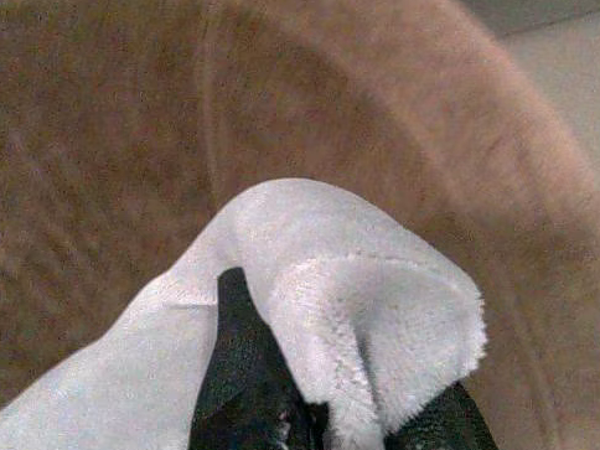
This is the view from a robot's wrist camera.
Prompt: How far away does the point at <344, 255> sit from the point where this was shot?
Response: 6.2 centimeters

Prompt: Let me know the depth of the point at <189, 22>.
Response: 26.0 centimeters

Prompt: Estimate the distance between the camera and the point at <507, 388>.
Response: 22.6 centimeters

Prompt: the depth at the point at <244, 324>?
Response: 7.0 centimeters

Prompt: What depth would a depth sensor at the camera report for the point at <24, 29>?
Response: 27.4 centimeters

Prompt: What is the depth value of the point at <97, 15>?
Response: 26.8 centimeters

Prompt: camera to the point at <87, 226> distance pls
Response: 32.3 centimeters

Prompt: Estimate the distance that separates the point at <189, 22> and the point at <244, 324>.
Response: 22.9 centimeters

